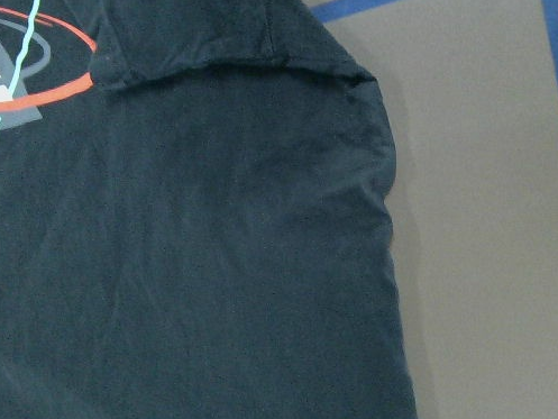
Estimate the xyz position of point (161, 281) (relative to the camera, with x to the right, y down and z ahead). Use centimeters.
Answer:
(-7.0, 4.3, 31.4)

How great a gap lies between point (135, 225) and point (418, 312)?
17.2 cm

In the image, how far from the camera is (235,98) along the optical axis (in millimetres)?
289

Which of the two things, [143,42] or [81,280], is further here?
[81,280]

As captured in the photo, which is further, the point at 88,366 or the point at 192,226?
the point at 88,366

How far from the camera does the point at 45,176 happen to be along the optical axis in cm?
33.5

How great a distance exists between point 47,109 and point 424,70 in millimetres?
230

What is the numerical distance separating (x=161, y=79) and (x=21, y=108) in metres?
0.103

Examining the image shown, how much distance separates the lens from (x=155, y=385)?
1.049 ft

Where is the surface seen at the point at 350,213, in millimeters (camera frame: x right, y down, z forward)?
(38, 2, 272)

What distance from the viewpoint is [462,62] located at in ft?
0.823

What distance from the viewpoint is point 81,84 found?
0.321 m

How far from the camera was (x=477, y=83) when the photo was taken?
24.9cm

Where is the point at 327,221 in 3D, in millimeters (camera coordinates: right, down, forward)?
(26, 7, 277)

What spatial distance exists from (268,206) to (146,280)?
3.58 inches

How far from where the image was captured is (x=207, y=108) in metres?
0.295

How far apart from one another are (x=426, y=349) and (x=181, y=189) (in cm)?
16.2

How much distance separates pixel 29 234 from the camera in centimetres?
34.2

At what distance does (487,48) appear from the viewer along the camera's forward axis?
247 millimetres

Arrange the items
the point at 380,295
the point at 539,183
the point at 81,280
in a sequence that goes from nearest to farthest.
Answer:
the point at 539,183 < the point at 380,295 < the point at 81,280

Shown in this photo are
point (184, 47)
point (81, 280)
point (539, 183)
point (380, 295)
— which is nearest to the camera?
point (539, 183)

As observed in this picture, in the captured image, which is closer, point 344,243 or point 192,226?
point 344,243

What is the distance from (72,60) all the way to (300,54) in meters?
0.148
